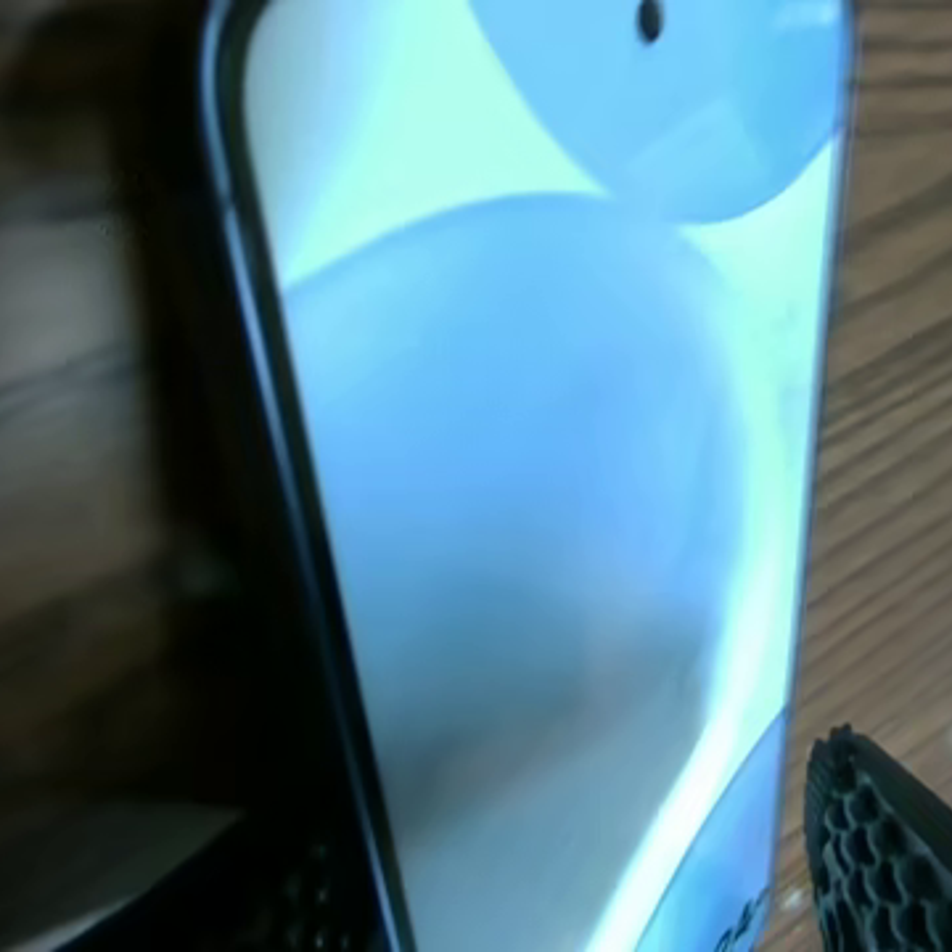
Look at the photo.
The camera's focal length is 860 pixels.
The gap between the jaw tips and the phone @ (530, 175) is about 0.06 metres.
